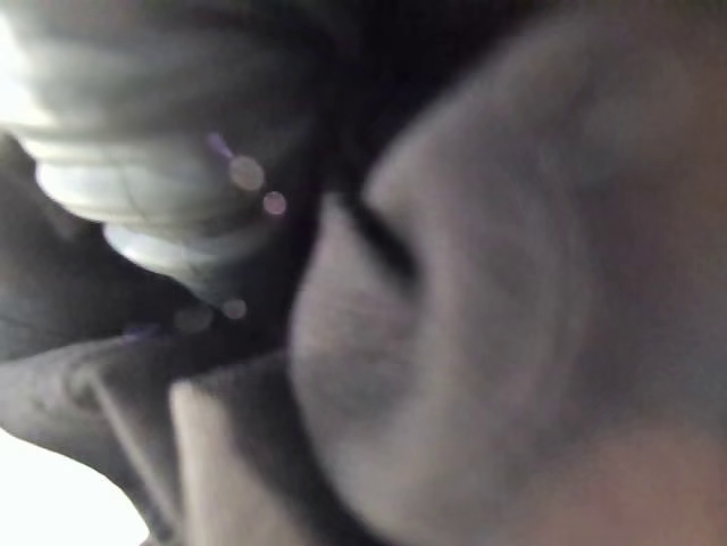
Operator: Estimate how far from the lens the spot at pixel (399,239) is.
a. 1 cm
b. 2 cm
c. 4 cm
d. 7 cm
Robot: d. 7 cm
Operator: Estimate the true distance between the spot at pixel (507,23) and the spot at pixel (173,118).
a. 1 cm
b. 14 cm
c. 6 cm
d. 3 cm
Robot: c. 6 cm
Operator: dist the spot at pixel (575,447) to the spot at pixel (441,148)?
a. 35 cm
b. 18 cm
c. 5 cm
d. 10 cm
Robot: c. 5 cm
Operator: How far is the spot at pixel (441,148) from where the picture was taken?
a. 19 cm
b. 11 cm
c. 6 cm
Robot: c. 6 cm
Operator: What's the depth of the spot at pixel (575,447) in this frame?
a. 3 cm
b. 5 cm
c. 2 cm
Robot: b. 5 cm
